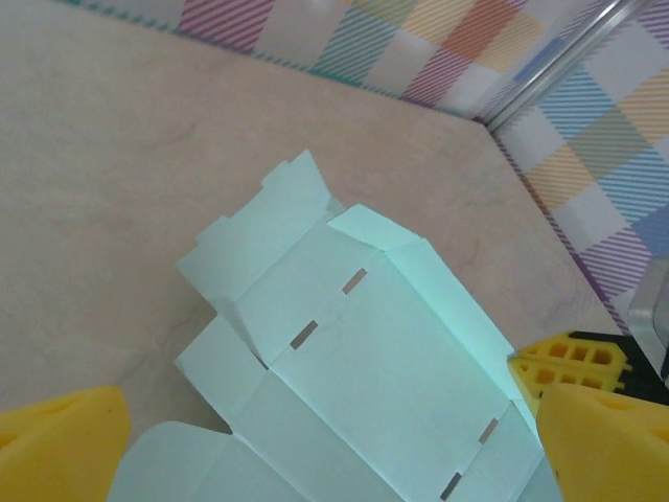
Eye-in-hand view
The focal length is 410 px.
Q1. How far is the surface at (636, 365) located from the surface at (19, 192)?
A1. About 348 mm.

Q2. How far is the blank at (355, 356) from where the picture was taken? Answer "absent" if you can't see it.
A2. Maybe 251 mm.

